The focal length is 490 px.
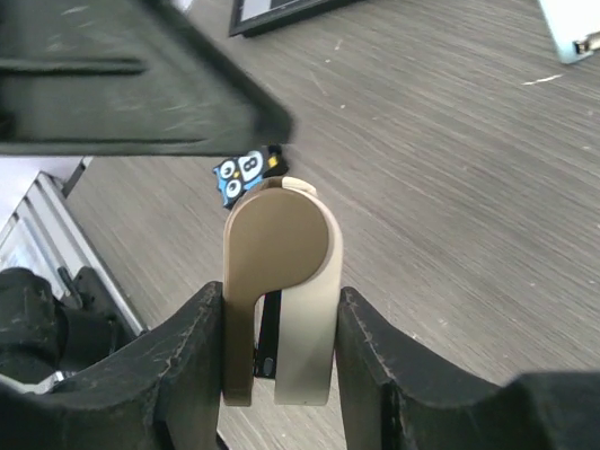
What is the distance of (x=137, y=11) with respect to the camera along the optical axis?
12.7cm

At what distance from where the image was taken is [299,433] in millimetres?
369

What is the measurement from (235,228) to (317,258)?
0.022 meters

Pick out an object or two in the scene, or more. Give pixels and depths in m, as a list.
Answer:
- small tan rounded block (280, 265): 0.123 m
- stapler (576, 6): 0.322 m

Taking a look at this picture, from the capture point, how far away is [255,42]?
0.521 m

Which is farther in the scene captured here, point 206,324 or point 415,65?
point 415,65

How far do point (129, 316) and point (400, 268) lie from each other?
294 mm

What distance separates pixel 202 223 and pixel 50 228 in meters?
0.267

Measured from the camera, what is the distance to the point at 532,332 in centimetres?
30.6

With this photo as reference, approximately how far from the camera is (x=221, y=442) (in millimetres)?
404

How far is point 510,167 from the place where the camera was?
343 millimetres

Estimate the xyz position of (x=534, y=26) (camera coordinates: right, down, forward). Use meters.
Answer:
(0.172, -0.146, 0.362)

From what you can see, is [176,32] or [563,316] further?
[563,316]

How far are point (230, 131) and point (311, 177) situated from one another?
11.88 inches

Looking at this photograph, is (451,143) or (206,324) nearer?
(206,324)

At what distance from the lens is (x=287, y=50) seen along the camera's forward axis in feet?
1.615

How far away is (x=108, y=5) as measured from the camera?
0.129 m

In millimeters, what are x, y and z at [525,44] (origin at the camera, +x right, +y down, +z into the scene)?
(165, -132, 363)
